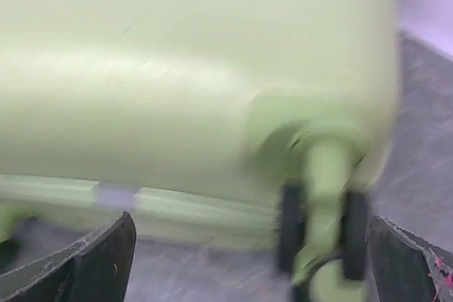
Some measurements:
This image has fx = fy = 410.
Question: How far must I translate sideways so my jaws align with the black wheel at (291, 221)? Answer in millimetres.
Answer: right by 22 mm

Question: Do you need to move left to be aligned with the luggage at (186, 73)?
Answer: yep

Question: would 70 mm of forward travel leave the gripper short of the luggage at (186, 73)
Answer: yep

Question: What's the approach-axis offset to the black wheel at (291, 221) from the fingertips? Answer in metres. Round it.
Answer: 0.04 m

